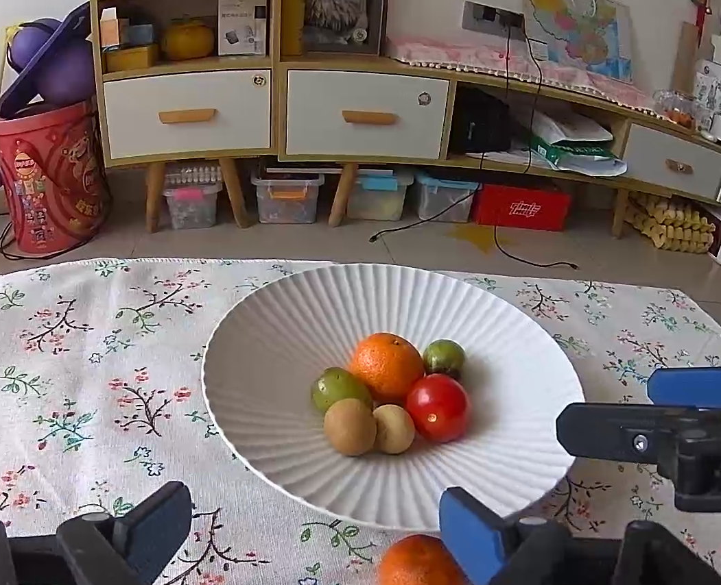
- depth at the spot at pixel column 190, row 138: 105.7 centimeters
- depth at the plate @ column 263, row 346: 29.5 centimeters
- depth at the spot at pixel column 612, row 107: 120.9 centimeters
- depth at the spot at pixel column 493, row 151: 125.5 centimeters
